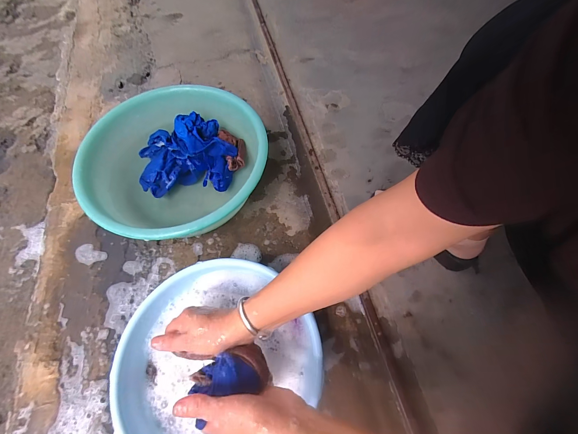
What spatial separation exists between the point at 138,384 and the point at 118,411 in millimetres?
41

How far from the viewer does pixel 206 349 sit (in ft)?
1.084

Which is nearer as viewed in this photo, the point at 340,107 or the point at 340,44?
the point at 340,107

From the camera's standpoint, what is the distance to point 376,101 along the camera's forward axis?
77.9 cm

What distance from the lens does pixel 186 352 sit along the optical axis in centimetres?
34.2

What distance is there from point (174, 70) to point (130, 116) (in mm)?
311

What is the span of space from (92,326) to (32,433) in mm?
158

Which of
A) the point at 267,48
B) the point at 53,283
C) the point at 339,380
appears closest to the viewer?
the point at 339,380

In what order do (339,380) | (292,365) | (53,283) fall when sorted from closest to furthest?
(292,365)
(339,380)
(53,283)

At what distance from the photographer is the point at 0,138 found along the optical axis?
70.1 centimetres

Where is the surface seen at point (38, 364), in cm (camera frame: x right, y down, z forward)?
(-42.2, 24.9, 45.4)

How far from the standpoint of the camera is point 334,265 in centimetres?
29.6

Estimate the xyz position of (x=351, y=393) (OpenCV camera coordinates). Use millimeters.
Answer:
(105, 295, 451)

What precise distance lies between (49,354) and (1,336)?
108mm

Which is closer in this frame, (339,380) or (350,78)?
(339,380)

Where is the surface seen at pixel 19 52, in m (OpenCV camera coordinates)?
(-0.845, -0.515, 0.844)

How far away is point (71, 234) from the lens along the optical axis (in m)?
0.566

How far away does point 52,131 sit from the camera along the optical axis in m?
0.693

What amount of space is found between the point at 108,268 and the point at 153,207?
0.150 m

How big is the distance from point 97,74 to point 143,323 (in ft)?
2.495

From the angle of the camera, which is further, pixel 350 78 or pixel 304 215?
pixel 350 78

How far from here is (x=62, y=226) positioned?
0.572 metres

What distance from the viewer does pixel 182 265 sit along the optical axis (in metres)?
0.537
